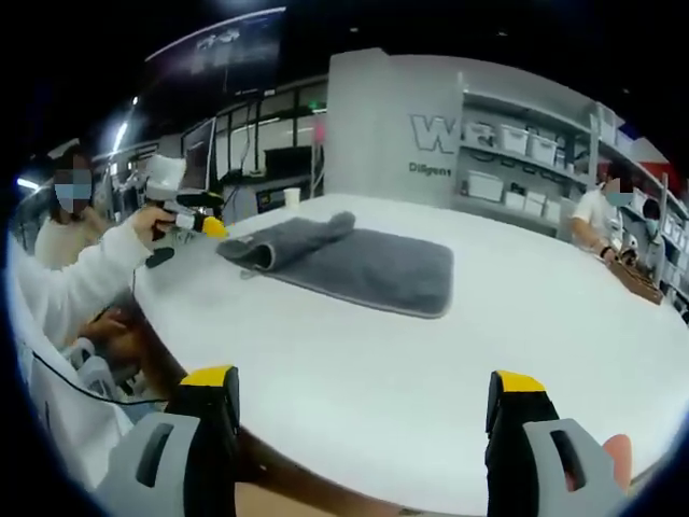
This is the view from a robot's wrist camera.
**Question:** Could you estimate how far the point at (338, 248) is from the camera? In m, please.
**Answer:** 0.54

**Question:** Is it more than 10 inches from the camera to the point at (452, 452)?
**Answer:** No

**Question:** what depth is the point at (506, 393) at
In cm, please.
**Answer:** 7

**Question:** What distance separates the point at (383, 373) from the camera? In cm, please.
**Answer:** 24

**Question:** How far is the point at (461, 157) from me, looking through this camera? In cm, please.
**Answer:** 228

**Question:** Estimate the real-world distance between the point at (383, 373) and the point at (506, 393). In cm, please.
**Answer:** 19

